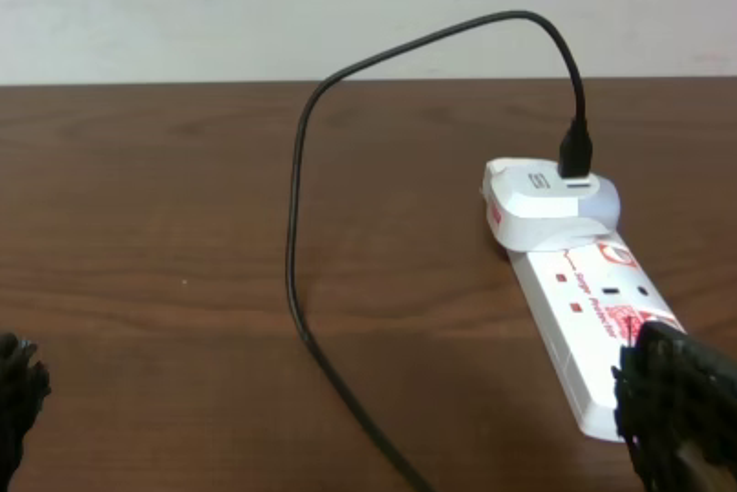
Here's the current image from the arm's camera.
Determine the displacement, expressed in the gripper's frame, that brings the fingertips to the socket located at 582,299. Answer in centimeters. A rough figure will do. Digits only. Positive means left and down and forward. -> -13, 11, 17
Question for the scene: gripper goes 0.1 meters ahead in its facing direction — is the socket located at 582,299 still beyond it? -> yes
